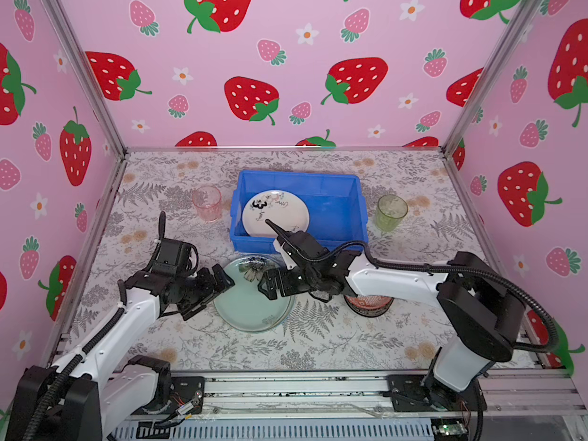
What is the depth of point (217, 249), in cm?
98.8
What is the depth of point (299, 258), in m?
0.68
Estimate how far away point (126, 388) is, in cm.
56.1
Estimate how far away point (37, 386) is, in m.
0.41
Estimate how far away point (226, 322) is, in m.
0.84
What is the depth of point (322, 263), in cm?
69.8
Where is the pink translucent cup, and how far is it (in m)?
(208, 203), 1.089 m
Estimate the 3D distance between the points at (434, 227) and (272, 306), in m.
0.55
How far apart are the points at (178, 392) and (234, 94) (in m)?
0.83
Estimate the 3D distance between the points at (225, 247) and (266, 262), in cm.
13.4
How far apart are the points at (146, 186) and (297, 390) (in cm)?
74.9
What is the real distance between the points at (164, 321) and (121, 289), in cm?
34.5
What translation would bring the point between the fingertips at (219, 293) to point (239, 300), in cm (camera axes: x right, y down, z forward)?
4.7, 2.1, 1.3
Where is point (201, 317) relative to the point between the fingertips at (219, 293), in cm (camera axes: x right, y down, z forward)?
-4.9, 6.6, 1.6
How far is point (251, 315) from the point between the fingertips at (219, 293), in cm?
9.5
